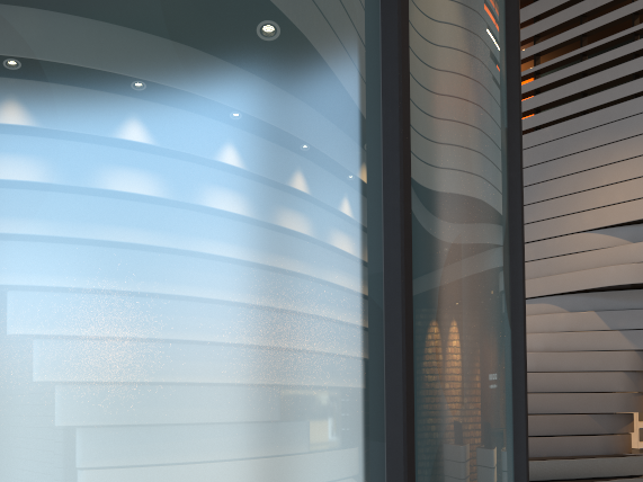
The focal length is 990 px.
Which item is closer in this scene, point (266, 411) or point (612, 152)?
point (266, 411)

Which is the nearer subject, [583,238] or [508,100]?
[508,100]

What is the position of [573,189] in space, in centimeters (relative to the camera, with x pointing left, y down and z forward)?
(-228, -46, 898)

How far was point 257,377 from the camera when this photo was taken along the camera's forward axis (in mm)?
972

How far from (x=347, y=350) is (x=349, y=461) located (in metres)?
0.12

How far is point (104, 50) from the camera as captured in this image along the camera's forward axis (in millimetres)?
903

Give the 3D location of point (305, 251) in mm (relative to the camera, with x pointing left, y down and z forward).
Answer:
(16, 12, 1044)

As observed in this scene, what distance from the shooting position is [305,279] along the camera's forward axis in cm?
104

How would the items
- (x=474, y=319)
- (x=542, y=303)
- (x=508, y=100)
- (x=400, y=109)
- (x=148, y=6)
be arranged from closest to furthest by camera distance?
(x=148, y=6), (x=400, y=109), (x=474, y=319), (x=508, y=100), (x=542, y=303)

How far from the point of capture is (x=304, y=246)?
104 cm

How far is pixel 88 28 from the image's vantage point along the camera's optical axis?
895 mm

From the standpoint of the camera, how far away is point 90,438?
0.84 meters

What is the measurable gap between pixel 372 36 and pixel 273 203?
0.28m

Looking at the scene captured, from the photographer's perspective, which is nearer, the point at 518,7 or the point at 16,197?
the point at 16,197

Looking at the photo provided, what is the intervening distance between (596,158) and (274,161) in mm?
8174

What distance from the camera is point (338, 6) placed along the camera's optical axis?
1139 mm

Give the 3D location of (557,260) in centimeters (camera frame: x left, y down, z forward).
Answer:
(-217, 18, 906)

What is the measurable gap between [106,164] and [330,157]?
29cm

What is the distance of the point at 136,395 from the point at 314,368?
0.22m

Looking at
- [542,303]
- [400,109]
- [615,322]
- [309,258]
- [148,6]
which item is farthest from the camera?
[542,303]

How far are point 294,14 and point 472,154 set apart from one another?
1.46ft

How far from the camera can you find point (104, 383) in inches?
33.6

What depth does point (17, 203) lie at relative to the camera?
0.83m
